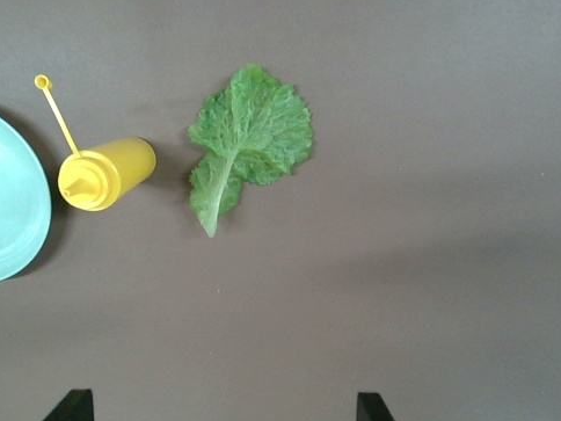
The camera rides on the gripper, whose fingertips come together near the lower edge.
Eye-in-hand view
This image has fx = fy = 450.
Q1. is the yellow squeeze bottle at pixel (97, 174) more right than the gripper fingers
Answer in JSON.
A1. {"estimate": false}

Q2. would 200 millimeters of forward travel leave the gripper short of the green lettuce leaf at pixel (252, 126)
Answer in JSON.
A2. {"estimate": true}

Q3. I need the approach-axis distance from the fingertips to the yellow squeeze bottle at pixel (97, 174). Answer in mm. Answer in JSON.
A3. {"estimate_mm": 183}

